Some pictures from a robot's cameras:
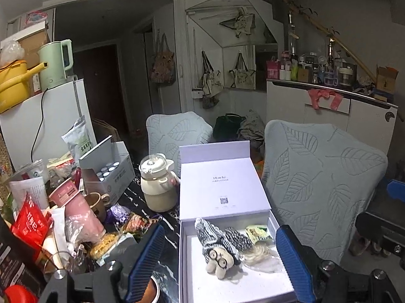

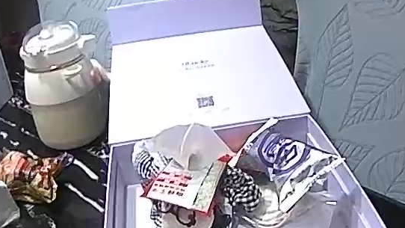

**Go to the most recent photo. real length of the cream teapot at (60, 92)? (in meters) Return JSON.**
{"value_m": 0.165}

